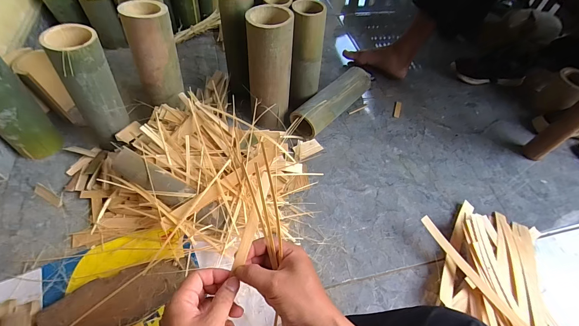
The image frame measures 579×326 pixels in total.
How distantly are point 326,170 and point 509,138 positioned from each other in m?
0.571

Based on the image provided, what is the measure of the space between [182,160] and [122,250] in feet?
0.680

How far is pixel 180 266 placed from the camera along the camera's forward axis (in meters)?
0.517

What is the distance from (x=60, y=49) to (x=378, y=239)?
693 mm

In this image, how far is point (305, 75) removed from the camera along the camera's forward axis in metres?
0.739

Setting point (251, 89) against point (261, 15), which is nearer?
point (261, 15)

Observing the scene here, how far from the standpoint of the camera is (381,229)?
636 millimetres

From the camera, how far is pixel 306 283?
0.327m

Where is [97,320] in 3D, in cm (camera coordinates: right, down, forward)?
(-31.1, 25.4, 46.3)

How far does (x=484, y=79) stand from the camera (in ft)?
3.073

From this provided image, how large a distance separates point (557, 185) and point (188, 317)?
3.087ft

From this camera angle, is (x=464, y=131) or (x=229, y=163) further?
(x=464, y=131)

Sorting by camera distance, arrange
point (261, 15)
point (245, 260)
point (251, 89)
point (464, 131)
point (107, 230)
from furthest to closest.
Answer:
point (464, 131) > point (251, 89) > point (261, 15) > point (107, 230) > point (245, 260)

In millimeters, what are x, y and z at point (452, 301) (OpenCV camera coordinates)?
(304, 257, 534)

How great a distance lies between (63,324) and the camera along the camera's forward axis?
1.486 ft

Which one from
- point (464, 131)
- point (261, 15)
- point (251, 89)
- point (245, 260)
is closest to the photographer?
point (245, 260)

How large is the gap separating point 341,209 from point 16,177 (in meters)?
0.731

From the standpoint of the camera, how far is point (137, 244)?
0.564m

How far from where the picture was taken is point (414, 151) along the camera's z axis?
78.3 cm

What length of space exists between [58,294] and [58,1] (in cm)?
79.3

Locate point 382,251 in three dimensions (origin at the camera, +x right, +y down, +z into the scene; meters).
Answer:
(0.197, 0.187, 0.606)

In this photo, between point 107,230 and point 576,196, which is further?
point 576,196

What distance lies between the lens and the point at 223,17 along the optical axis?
2.199 ft
